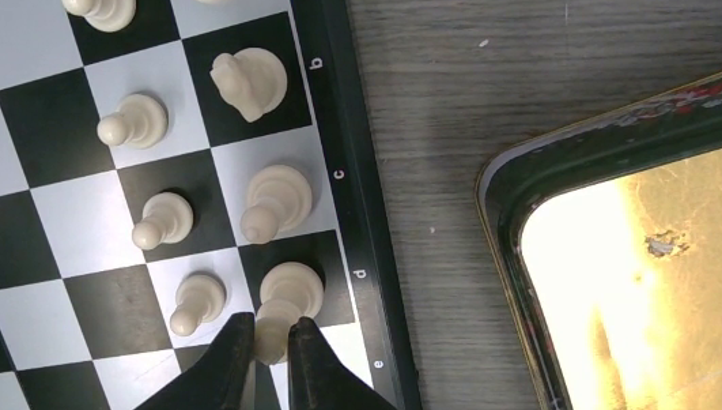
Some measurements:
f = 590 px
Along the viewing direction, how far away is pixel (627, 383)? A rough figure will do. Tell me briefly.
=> Looks like 20 centimeters.
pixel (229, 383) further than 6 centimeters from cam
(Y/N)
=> Y
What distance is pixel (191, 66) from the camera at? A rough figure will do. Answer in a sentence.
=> The depth is 17 centimeters.
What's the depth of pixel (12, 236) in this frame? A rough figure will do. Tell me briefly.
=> 18 centimeters from the camera.
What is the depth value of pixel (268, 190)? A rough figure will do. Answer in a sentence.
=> It's roughly 17 centimeters from the lens.
